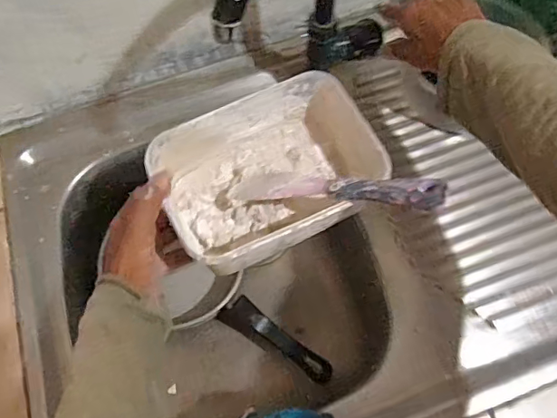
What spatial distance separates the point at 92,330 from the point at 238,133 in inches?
9.16

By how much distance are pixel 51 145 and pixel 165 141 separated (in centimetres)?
26.0

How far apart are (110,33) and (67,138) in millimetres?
152

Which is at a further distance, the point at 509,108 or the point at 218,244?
the point at 218,244

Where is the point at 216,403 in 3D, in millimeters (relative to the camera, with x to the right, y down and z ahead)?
(-81, 248, 675)

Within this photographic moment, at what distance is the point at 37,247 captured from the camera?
59.9 cm

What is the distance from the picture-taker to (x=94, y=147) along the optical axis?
654 millimetres

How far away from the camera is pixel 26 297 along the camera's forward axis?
57.1 centimetres

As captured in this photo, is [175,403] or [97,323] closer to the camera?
[97,323]

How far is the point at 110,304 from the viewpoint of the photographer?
15.96 inches

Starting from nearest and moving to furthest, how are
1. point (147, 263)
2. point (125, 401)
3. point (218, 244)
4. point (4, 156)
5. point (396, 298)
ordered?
point (125, 401), point (147, 263), point (218, 244), point (396, 298), point (4, 156)

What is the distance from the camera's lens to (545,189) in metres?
0.367

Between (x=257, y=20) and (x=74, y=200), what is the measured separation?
32.6 centimetres

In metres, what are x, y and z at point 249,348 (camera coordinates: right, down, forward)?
(-0.040, 0.187, 0.707)

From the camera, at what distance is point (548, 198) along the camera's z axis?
1.206 ft

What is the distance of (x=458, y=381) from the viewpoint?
0.540 metres

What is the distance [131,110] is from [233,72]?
14.7 cm

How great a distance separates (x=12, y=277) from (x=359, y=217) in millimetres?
400

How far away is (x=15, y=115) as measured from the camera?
64.2cm

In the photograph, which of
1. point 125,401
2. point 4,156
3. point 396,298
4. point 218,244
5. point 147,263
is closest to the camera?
point 125,401

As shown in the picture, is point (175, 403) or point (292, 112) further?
point (175, 403)

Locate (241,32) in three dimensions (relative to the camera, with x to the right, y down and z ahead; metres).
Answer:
(-0.049, -0.233, 0.656)

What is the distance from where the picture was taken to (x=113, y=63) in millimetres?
629
